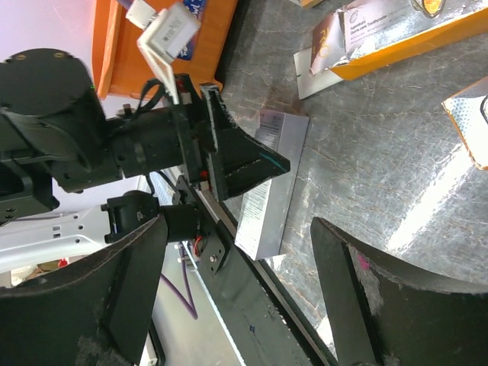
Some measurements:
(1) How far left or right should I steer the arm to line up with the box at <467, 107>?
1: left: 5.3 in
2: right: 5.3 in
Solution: 2
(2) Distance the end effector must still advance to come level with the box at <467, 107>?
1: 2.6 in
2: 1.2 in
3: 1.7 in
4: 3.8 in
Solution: 1
